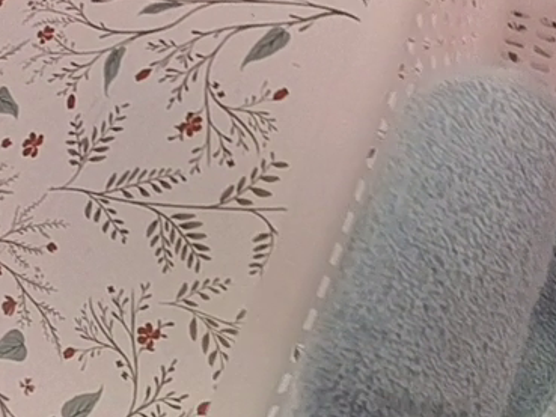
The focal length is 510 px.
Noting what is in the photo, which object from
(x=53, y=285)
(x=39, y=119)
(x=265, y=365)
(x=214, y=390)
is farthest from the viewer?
(x=39, y=119)

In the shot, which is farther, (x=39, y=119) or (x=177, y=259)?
(x=39, y=119)

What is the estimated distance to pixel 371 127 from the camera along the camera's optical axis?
14.8 cm

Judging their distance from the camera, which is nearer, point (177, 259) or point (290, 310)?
point (290, 310)

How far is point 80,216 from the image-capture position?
275 mm

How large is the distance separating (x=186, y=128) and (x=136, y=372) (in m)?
0.132

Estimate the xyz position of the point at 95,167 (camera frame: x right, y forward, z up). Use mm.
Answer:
(-103, 279, 23)

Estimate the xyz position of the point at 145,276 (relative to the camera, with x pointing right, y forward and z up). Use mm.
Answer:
(-69, 259, -35)

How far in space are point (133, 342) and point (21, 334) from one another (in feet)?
0.249

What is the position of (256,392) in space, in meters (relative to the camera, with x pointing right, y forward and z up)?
(-0.006, 0.137, -0.051)

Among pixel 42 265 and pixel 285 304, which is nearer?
pixel 285 304

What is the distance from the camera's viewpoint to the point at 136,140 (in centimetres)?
27.6

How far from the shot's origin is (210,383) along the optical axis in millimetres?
241

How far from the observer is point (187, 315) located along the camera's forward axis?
0.249 m

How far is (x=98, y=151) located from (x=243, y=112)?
0.286 feet

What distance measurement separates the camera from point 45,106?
11.69 inches

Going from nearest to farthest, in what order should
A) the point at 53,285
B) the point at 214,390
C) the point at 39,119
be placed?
1. the point at 214,390
2. the point at 53,285
3. the point at 39,119

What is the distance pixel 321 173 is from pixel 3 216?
0.756 ft

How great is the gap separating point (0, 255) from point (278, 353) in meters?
0.222

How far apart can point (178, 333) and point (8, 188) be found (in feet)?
0.480

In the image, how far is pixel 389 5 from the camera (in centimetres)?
15.6

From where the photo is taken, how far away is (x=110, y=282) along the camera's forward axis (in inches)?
10.32

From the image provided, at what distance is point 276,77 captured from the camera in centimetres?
26.7
